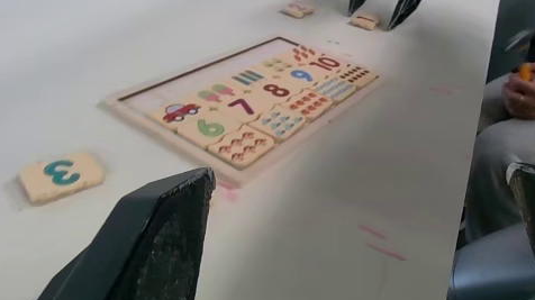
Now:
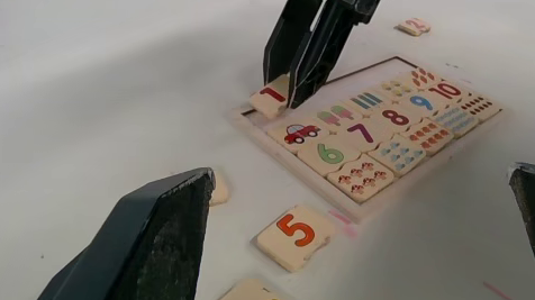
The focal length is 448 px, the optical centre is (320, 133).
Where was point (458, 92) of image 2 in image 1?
[337, 64]
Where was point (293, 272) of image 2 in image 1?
hidden
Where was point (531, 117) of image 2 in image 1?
[405, 81]
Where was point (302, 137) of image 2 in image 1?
[182, 115]
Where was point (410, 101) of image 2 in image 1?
[291, 75]
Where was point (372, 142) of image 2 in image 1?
[253, 113]
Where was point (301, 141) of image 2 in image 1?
[181, 118]
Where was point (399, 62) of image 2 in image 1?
[281, 41]
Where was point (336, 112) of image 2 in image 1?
[217, 90]
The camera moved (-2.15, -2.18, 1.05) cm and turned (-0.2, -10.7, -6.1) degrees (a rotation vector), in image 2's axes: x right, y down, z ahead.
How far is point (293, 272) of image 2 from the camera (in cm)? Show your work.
In image 1: hidden, so can't triangulate
Depth by eye: about 21.0 cm
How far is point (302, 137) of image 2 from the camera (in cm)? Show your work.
In image 1: (182, 115)
Lens distortion: small
Without the rotation = (182, 115) rotated by (0.2, 10.7, 6.1) degrees = (272, 104)
Parallax in y = 104 - 137 = -33 px
Pixels from centre = 104 - 133 = -29 px
Depth = (focal length * move down - pixels from centre * move ahead) / parallax = (448 * (-2.18) - (-29) * 1.05) / (-33) = (-976.64 - (-30.45)) / (-33) = -946.19 / (-33) = 28.7 cm
